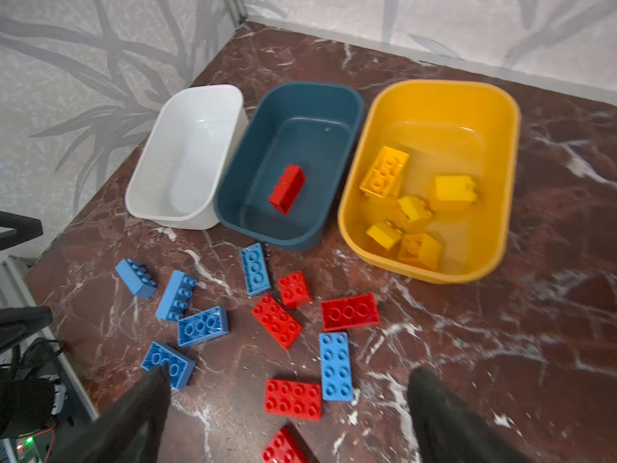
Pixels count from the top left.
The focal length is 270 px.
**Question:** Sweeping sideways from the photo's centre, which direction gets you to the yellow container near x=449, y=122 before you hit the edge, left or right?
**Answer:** Right.

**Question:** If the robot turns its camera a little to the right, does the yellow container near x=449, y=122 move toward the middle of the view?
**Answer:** Yes.

